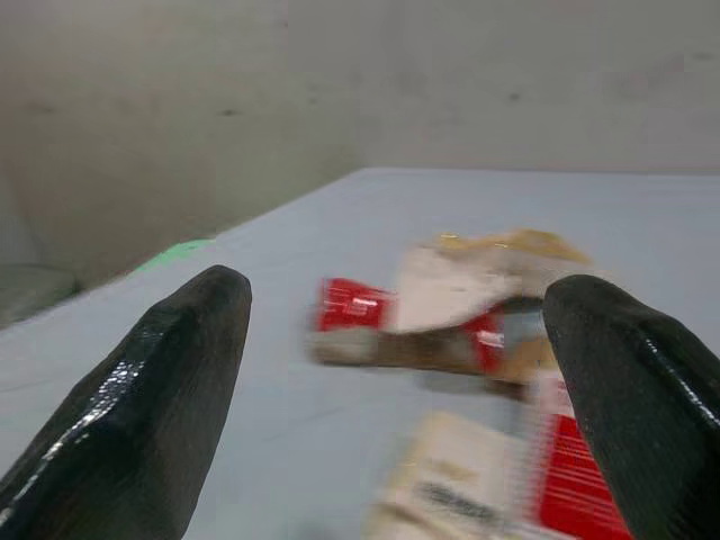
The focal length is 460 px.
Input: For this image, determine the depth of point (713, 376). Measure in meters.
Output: Close to 0.062 meters.
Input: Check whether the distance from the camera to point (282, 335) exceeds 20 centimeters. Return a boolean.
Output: true
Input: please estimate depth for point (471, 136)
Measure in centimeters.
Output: Point (471, 136) sits about 81.8 centimeters away.
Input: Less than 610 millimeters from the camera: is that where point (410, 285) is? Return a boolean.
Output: true
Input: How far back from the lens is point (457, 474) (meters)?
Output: That's 0.185 meters.
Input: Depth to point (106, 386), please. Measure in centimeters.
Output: I'd say 5.9 centimeters.
